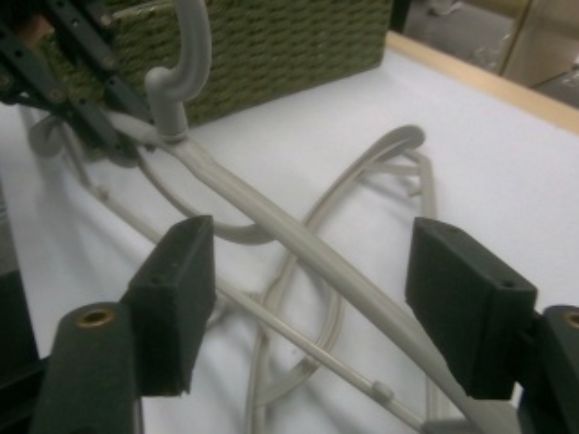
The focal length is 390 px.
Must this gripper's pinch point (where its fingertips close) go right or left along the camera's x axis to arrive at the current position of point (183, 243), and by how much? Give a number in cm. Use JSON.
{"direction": "left", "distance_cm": 2.8}

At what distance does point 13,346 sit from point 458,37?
2511 millimetres

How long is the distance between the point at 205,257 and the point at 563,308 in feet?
0.230

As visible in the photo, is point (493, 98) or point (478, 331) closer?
point (478, 331)

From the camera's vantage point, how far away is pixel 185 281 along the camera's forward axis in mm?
74

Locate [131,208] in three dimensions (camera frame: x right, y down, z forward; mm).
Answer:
(-130, -7, 318)

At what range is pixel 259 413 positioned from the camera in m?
0.202

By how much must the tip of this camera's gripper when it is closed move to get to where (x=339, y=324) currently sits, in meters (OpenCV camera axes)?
(0.025, 0.059, 0.127)

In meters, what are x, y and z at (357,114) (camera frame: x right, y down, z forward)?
(0.073, -0.111, 0.430)

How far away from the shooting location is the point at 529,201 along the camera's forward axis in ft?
1.095

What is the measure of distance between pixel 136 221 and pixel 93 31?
0.139m

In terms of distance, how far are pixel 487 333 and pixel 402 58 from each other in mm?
528

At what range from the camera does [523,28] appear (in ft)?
4.982

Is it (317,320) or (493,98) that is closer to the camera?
(317,320)

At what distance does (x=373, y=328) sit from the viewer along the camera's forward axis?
249 millimetres

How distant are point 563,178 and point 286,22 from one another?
298mm

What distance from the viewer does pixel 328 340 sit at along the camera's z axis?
234 mm

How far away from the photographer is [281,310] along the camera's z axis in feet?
0.847

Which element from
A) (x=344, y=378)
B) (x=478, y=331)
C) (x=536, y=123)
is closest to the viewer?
(x=478, y=331)

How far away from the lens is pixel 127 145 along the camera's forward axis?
204mm

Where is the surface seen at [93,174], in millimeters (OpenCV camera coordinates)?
(-176, -38, 347)

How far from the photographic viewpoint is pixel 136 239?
0.297m

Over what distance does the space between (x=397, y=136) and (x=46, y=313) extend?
0.314 metres

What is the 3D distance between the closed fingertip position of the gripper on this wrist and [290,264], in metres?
0.160

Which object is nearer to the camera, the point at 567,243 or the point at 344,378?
the point at 344,378

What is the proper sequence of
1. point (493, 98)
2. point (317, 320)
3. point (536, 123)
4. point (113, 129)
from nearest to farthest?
point (113, 129)
point (317, 320)
point (536, 123)
point (493, 98)

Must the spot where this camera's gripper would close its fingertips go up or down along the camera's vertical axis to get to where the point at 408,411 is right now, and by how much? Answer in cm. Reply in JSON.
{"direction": "down", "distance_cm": 9.7}
